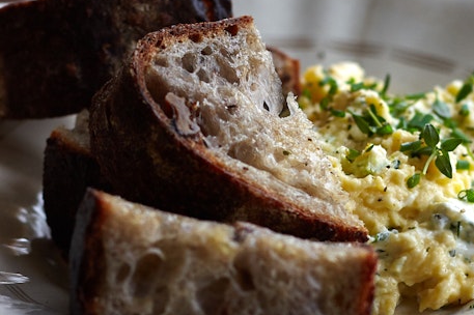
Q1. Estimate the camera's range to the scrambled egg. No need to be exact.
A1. 60 centimeters

